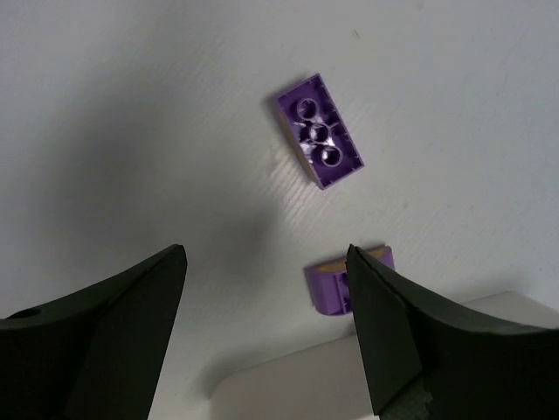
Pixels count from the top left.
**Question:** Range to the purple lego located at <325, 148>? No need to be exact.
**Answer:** The purple lego located at <325, 148> sits about 8 in away.

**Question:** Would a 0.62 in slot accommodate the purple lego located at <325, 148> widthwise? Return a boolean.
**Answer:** False

